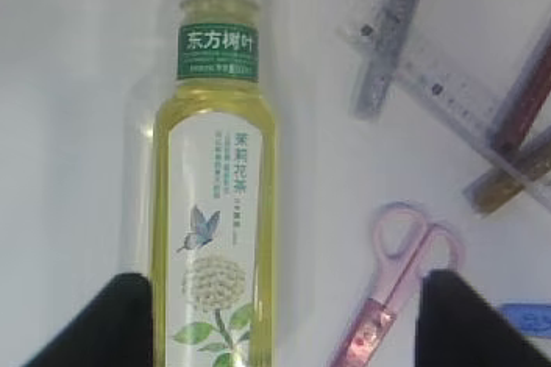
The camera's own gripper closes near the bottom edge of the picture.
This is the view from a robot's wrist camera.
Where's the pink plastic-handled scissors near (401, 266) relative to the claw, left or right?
right
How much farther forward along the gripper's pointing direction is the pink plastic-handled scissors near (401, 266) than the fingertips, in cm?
26.4 cm
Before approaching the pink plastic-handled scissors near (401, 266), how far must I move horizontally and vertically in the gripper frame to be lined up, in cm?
6.6 cm to the right, then 14.7 cm down
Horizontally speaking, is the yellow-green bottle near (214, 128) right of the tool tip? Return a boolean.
false
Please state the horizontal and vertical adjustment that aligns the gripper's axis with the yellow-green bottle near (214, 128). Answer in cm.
3.1 cm to the left, then 5.4 cm down
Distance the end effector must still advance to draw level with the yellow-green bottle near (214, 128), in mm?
231 mm
